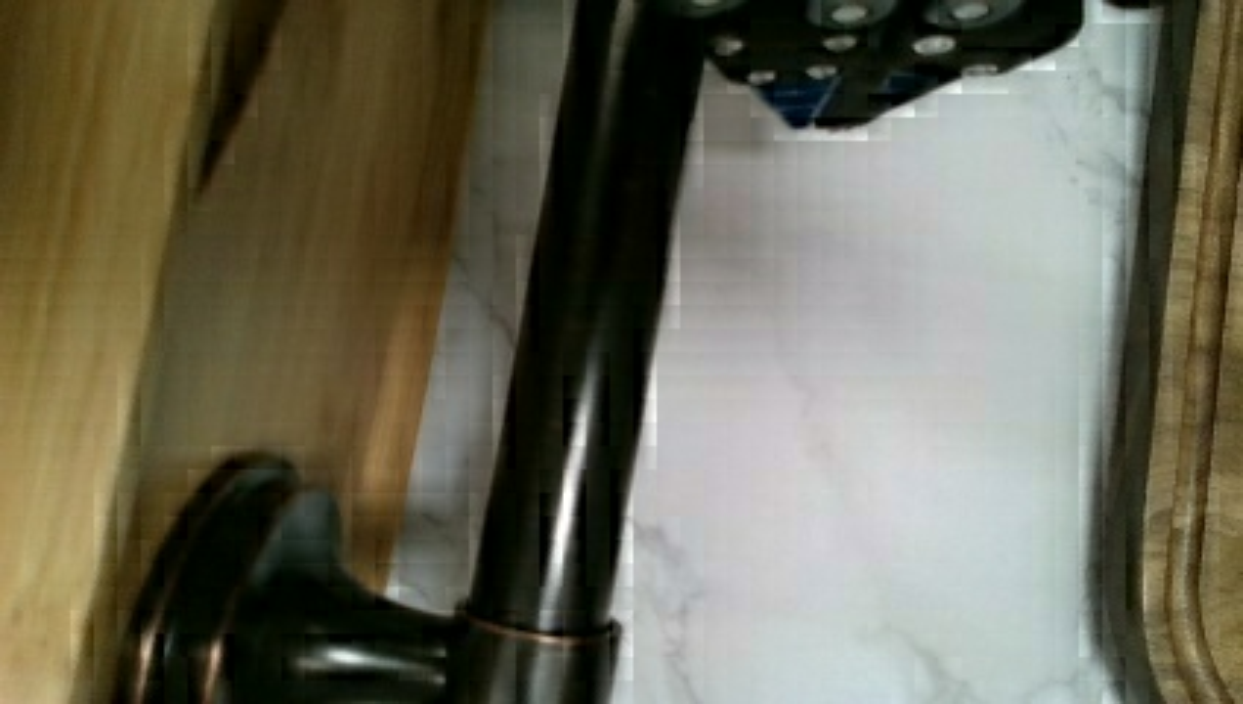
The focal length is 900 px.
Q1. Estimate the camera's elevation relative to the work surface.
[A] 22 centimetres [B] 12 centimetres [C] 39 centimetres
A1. A

